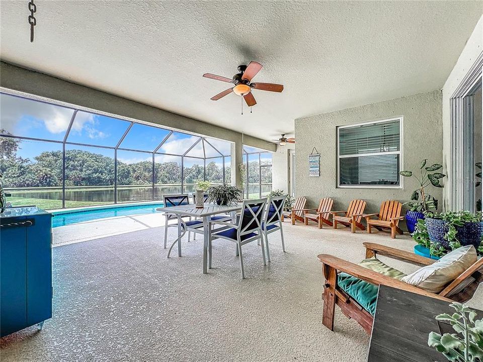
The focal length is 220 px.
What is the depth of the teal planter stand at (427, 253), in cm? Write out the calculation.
Edges: (413, 249), (440, 257)
Real size ≈ 31.8 cm
Size in the image = √((440 − 413)² + (257 − 249)²) = 28 px
Distance = focal length × real size ÷ size in the image = 220 × 31.8 ÷ 28 = 249.9 cm
